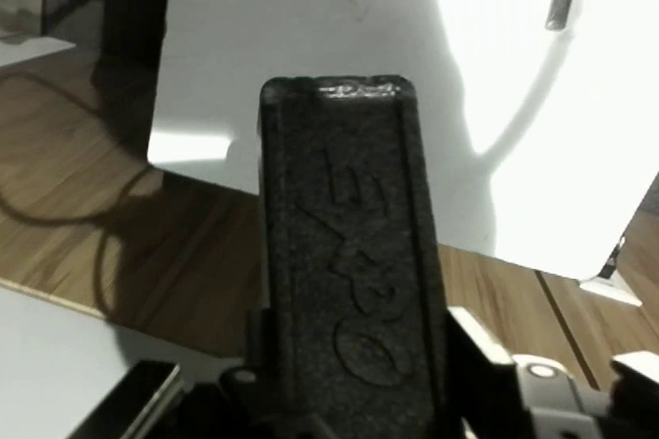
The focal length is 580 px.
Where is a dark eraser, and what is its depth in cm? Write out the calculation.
Position in the image: (350, 206)
Opposite edges: (265, 284), (438, 261)
Span in the image = √((438 − 265)² + (284 − 261)²) = 175 px
Physical span ≈ 4.7 cm
Distance from the camera = focal length × physical span / span in the image = 580 × 4.7 / 175 = 15.6 cm
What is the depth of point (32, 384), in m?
0.443
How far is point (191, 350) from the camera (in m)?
0.508
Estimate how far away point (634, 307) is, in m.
0.780
